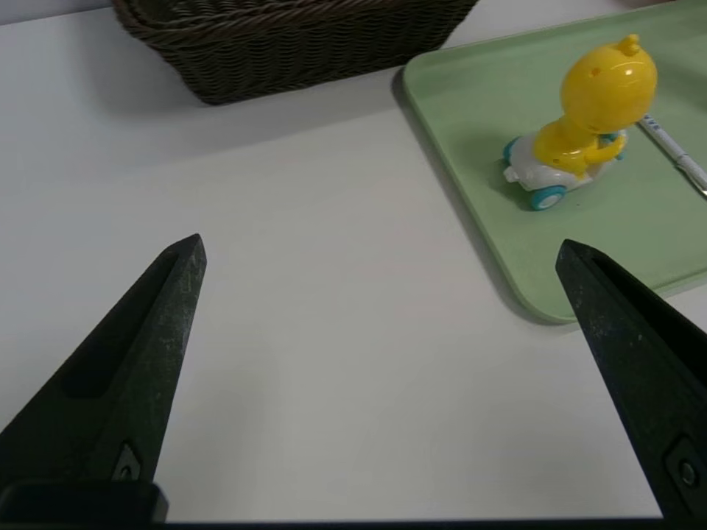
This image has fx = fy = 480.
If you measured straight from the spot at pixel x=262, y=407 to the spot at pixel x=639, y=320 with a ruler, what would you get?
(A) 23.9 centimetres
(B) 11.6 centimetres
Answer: (A)
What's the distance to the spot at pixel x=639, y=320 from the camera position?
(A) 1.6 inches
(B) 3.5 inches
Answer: (B)
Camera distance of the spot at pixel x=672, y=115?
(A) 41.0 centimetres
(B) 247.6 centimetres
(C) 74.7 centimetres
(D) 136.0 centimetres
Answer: (A)
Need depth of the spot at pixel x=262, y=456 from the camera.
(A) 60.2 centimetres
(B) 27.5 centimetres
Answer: (B)
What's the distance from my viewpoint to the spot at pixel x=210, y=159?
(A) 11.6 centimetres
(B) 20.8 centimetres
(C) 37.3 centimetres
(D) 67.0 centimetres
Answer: (C)
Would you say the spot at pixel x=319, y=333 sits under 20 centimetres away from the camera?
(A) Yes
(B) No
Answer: (B)
